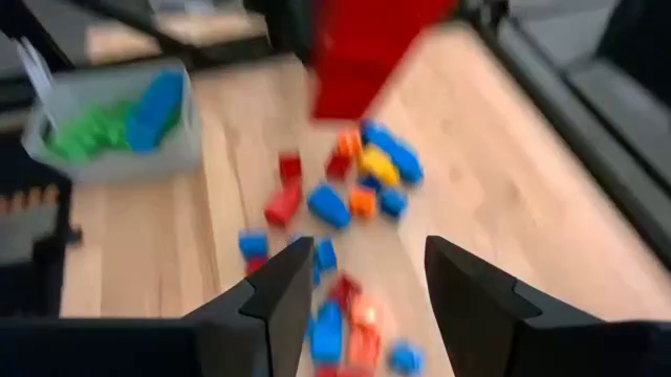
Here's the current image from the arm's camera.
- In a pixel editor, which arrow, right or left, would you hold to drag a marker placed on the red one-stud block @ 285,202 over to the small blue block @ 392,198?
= right
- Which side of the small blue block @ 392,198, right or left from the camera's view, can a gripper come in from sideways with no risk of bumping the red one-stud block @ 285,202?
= right
